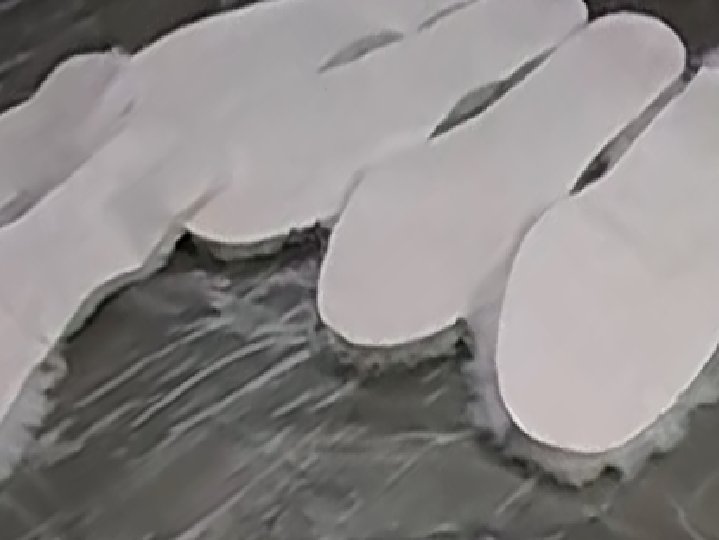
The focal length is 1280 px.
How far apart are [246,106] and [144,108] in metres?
0.051

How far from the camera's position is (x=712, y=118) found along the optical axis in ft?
2.072

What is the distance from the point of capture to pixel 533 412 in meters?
0.489

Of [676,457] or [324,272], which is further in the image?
[324,272]

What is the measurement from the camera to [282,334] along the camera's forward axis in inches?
22.01

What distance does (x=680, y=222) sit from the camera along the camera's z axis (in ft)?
1.855

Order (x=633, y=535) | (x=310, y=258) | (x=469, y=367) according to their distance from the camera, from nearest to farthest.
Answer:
(x=633, y=535)
(x=469, y=367)
(x=310, y=258)

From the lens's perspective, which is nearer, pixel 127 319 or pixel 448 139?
pixel 127 319

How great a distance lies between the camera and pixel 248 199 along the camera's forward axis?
61.3 cm

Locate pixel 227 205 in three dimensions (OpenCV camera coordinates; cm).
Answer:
(-6.2, -3.1, 61.0)

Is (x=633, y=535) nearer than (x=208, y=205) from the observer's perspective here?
Yes

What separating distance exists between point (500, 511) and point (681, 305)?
0.383 ft

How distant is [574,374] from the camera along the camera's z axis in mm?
501

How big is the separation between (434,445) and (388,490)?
3.0 centimetres

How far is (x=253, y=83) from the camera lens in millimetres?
673

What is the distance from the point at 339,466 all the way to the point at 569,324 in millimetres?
110

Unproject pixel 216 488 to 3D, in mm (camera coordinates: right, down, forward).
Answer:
(-57, 87, 510)

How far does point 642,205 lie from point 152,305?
22.7 centimetres

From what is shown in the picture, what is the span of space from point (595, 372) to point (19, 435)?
9.22 inches

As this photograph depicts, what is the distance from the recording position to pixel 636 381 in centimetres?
50.0

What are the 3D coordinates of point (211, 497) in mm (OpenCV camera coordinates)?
(-58, 90, 507)

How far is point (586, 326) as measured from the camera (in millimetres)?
517

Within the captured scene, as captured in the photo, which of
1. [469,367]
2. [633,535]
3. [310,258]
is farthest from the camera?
[310,258]
